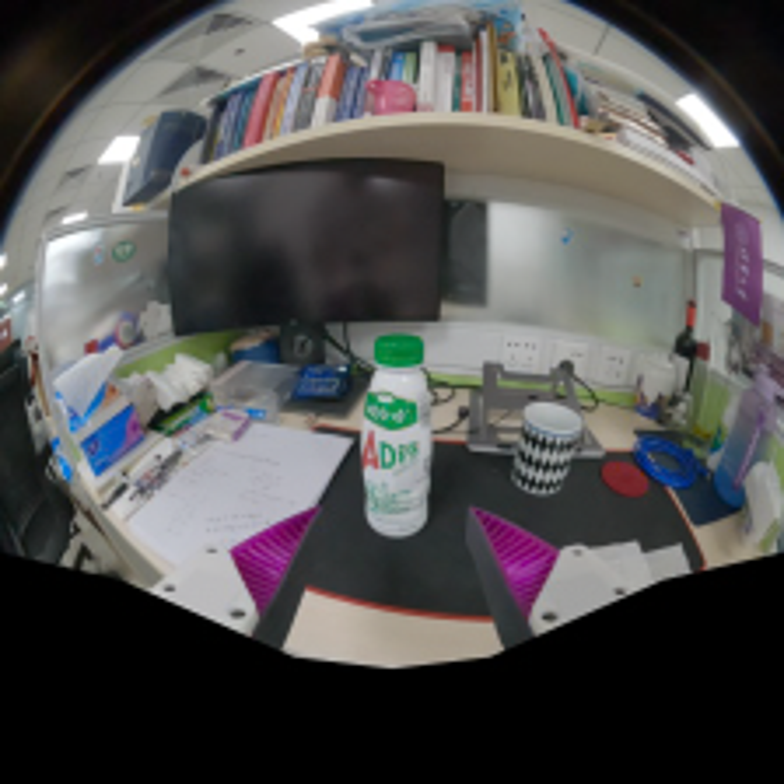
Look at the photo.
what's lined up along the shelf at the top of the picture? a row of books
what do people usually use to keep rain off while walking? an umbrella
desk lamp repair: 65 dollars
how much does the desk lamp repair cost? 65 dollars
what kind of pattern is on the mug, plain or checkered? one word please checkered
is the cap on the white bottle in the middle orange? no, the cap on that bottle is green.
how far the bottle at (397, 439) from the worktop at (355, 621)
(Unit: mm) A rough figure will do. 161 mm.
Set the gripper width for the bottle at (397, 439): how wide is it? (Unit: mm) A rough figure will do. 55 mm.
